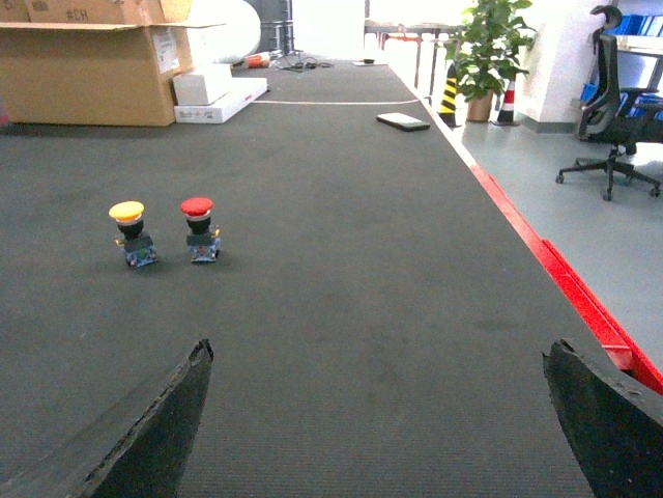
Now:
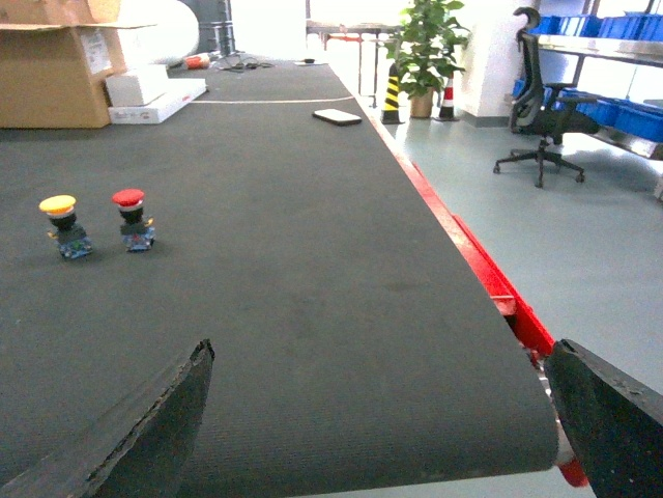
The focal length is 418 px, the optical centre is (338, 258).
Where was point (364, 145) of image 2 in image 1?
[434, 154]
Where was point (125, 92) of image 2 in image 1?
[191, 91]
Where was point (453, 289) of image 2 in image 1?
[554, 333]
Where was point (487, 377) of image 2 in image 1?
hidden
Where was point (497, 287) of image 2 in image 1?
[608, 334]
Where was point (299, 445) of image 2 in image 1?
out of view
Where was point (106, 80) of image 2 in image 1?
[173, 79]
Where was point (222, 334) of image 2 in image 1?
[294, 369]
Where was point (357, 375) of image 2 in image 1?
[452, 435]
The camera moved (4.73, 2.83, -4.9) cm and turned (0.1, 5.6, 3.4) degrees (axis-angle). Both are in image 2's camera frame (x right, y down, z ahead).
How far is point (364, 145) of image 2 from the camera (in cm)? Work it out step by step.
Same point in image 1: (434, 154)
Lens distortion: small
Corrected for the turn = (434, 154) rotated by (-0.1, -5.6, -3.4) degrees = (386, 152)
Parallax in x = 386 − 364 = 22 px
Pixels from centre = 386 − 338 = 48 px
Depth = (focal length × move right − pixels from centre × move ahead) ÷ parallax = (418 × 4.73 − 48 × (-4.9)) ÷ 22 = (1977.14 − (-235.2)) ÷ 22 = 2212.34 ÷ 22 = 100.6 cm
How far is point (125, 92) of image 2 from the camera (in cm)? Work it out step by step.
Same point in image 1: (191, 91)
Lens distortion: small
Corrected for the turn = (191, 91) rotated by (-0.1, -5.6, -3.4) degrees = (133, 95)
Parallax in x = 133 − 125 = 8 px, too small to triangulate
Depth ≈ 115.0 cm
